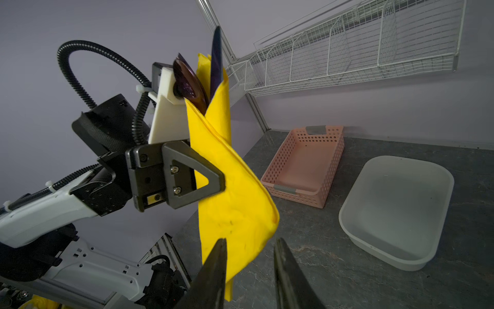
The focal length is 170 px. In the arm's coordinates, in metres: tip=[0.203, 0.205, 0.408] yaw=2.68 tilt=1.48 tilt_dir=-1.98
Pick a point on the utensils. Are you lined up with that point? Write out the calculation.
Utensils: at (216, 61)
Where the gripper would land if lowered vertically: below the image
Offset right in the image ~ 0.010 m
Offset up in the image ~ 0.104 m
Image right, in the arm's axes = (cos(yaw), sin(yaw)) = (cos(2.68), sin(2.68)) = (-0.895, 0.445)
Image up, in the arm's axes = (-sin(yaw), cos(yaw)) = (-0.445, -0.895)
Move = offset right * image right + offset up * image up = 0.010 * (-0.895, 0.445) + 0.104 * (-0.445, -0.895) = (-0.055, -0.089) m
Target = tip + move = (0.203, 0.205) + (-0.055, -0.089) = (0.148, 0.116) m
Distance to move = sqrt((-0.055)**2 + (-0.089)**2) = 0.105 m
Lined up (within 0.02 m)? 0.105 >= 0.02, so no
